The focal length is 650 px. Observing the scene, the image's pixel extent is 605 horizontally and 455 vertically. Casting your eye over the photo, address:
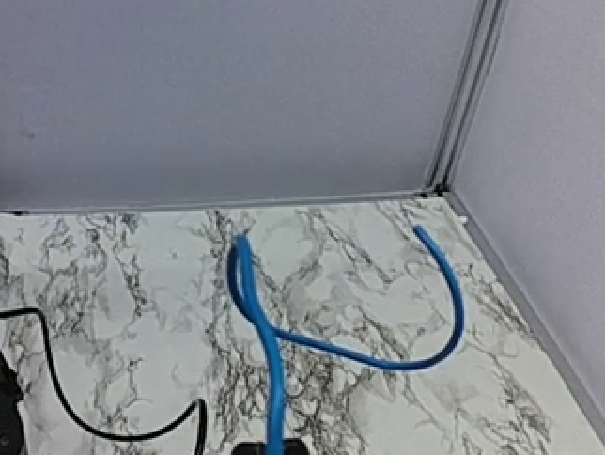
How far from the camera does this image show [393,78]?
3.006 ft

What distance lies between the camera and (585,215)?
2.408 ft

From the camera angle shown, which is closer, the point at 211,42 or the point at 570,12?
the point at 570,12

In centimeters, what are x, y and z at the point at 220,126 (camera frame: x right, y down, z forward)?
(-11.3, -13.9, 88.6)

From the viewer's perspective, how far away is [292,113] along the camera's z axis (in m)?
0.906

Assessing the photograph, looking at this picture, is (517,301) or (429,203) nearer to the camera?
(517,301)

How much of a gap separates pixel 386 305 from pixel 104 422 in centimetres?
36.3

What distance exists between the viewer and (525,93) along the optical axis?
0.829 metres

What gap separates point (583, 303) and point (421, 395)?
0.232 m

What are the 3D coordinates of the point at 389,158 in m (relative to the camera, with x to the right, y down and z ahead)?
(0.138, -0.107, 1.013)

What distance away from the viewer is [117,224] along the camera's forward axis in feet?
2.721

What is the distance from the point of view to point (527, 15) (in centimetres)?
80.6

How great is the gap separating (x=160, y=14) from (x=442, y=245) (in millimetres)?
492

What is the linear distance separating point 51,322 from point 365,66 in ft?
1.768

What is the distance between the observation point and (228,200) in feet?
3.180

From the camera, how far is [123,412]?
61.5cm

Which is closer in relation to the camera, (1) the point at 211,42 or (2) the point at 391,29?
(1) the point at 211,42

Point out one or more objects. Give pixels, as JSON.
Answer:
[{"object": "thin blue cable", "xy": [273, 446]}]
